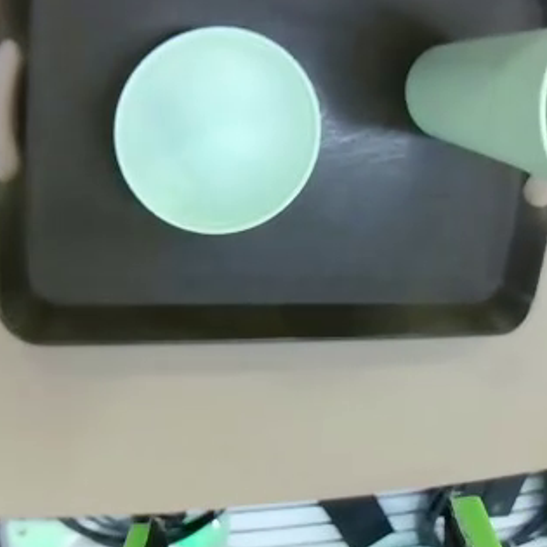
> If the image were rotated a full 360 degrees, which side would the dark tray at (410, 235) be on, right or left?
right
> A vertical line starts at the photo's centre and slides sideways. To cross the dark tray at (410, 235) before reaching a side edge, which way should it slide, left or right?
right
